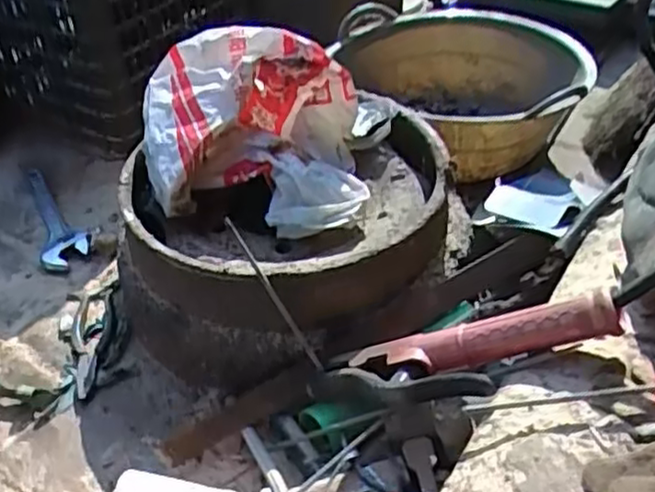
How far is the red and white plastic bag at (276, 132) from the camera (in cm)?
85.9
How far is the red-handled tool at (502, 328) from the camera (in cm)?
63.1
